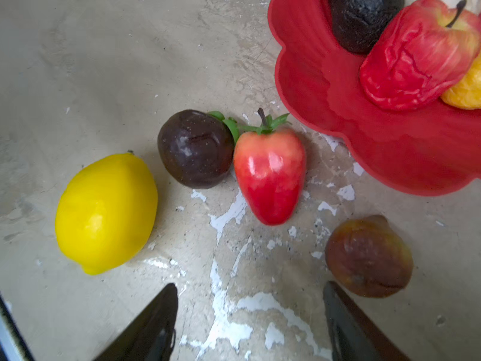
What's the z-distance of the shrivelled brown fig-like fruit seen at x=368, y=254 from the camera?
Answer: approx. 13.1cm
How wide does the hand have to open to take the shrivelled brown fig-like fruit seen at x=368, y=254?
Answer: approx. 4.9cm
So how far away from us is the red apple seen at x=422, y=54 in this picture?
Answer: approx. 14.5cm
